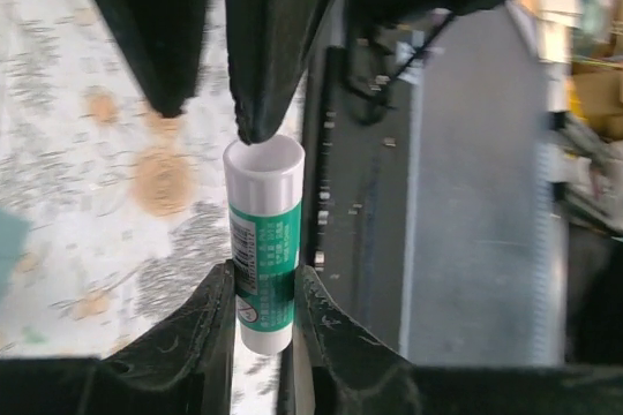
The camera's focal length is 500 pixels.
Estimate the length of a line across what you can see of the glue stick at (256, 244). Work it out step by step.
Real size ≈ 1.8 cm
Opposite edges: (232, 244), (299, 244)
Apparent size = 299 - 232 = 67 px
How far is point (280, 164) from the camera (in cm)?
11.8
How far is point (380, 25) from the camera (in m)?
0.434
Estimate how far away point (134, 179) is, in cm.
27.9
